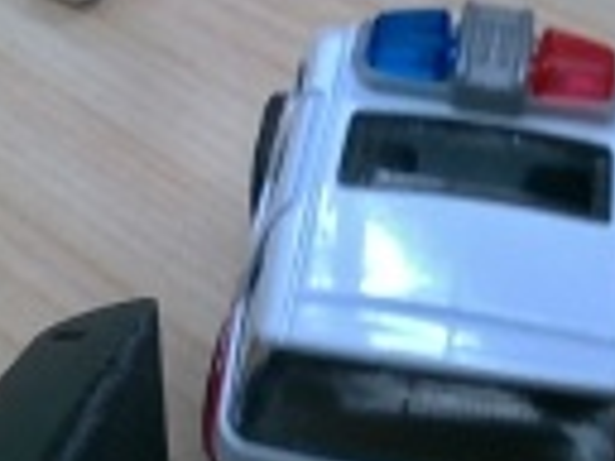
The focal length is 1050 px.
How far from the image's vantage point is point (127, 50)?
0.14 metres

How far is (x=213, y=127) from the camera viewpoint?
136 millimetres

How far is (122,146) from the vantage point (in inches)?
5.30

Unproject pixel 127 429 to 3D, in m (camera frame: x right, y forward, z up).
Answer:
(-0.014, 0.080, -0.015)

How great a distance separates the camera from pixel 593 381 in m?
0.08

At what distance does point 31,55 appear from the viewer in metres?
0.14

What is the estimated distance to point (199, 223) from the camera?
128 millimetres

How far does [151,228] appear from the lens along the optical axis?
0.13m

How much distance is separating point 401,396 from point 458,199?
0.02 metres

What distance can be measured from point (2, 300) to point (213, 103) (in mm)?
37

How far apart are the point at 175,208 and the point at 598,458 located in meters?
0.07

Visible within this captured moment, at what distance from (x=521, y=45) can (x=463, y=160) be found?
0.038 ft

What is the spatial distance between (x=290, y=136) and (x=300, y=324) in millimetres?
20

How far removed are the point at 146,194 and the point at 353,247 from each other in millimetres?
54

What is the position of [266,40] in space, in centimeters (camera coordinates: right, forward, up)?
(-0.5, 14.5, 2.6)

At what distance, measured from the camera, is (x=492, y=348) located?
3.04 inches

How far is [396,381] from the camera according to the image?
77mm

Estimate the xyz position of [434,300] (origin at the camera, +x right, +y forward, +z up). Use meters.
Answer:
(0.010, 0.080, -0.005)
